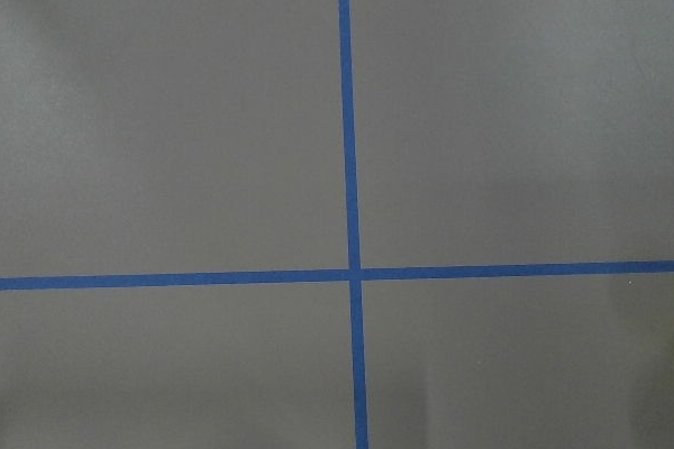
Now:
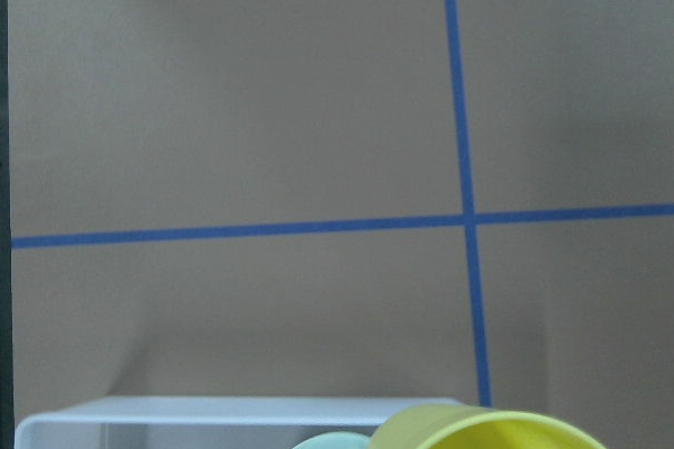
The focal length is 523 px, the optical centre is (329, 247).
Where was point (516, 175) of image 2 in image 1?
[402, 233]
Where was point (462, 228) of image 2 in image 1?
[347, 283]
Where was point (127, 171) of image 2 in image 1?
[0, 211]
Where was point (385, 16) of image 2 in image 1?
[279, 72]
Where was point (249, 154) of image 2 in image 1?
[132, 200]
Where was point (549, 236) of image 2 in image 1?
[434, 295]
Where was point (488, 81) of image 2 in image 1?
[377, 140]
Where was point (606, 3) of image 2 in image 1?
[491, 73]
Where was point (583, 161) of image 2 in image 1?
[468, 221]
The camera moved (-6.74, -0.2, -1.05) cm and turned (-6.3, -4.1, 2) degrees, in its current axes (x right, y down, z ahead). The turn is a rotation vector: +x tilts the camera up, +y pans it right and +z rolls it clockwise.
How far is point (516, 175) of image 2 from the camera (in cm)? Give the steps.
Match in image 1: (402, 233)
Lens distortion: small
Corrected for the turn = (402, 233) rotated by (6.3, 4.1, -2) degrees = (440, 171)
Parallax in x = 440 − 516 = -76 px
Pixels from centre = 440 − 329 = 111 px
Depth = (focal length × move right − pixels from centre × move ahead) / parallax = (523 × (-6.74) − 111 × (-1.05)) / (-76) = (-3525.02 − (-116.55)) / (-76) = -3408.47 / (-76) = 44.8 cm
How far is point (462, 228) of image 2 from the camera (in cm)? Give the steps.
Match in image 1: (347, 283)
Lens distortion: small
Corrected for the turn = (347, 283) rotated by (6.3, 4.1, -2) degrees = (385, 224)
Parallax in x = 385 − 462 = -77 px
Pixels from centre = 385 − 329 = 56 px
Depth = (focal length × move right − pixels from centre × move ahead) / parallax = (523 × (-6.74) − 56 × (-1.05)) / (-77) = (-3525.02 − (-58.8)) / (-77) = -3466.22 / (-77) = 45.0 cm
